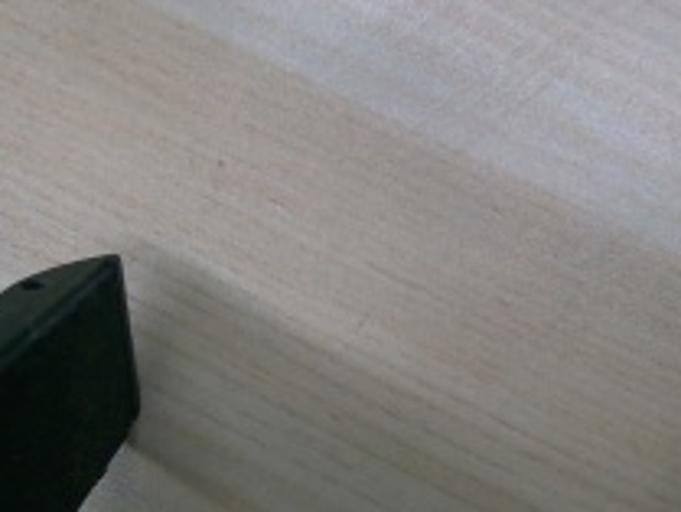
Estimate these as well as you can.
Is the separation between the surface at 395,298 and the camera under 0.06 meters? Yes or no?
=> no
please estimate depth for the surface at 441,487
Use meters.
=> roughly 0.094 meters
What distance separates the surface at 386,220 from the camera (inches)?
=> roughly 3.9 inches
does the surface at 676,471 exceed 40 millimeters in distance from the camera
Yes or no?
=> yes
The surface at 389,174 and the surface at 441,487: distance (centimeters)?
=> roughly 4.3 centimeters
